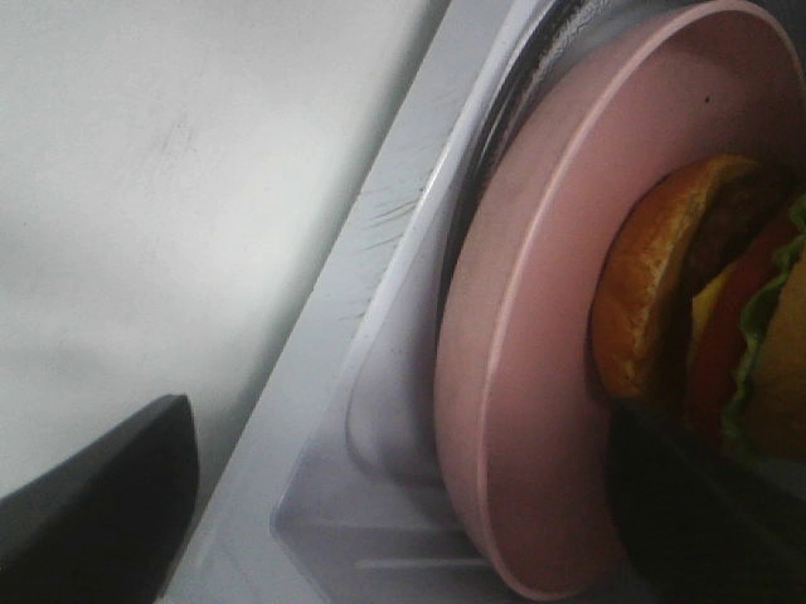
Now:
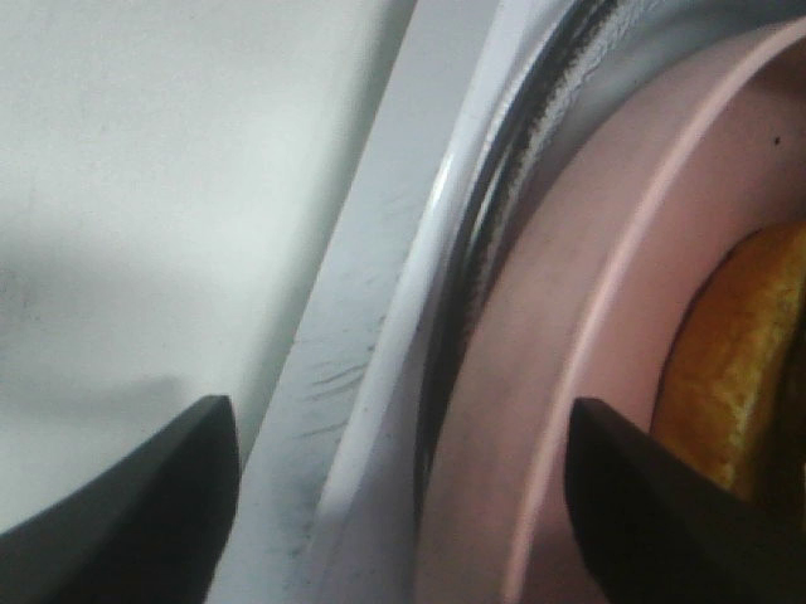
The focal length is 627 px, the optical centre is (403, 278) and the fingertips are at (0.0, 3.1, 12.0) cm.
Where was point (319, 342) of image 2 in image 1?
[380, 191]
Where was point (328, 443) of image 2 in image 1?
[387, 249]
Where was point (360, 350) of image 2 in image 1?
[413, 192]
